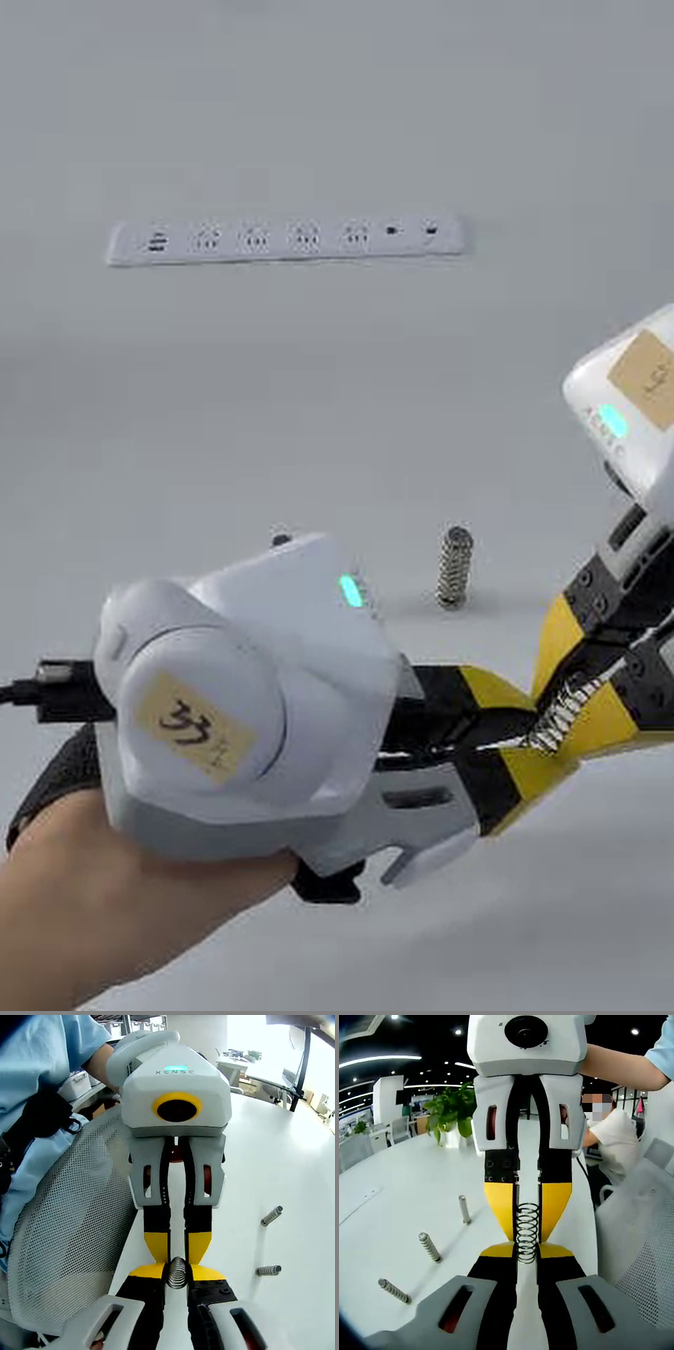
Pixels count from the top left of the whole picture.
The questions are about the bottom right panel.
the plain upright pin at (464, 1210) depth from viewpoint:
25 centimetres
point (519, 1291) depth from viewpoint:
15 centimetres
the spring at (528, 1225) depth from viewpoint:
11 centimetres
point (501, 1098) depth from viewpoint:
10 centimetres
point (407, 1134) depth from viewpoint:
255 centimetres
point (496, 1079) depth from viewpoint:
9 centimetres
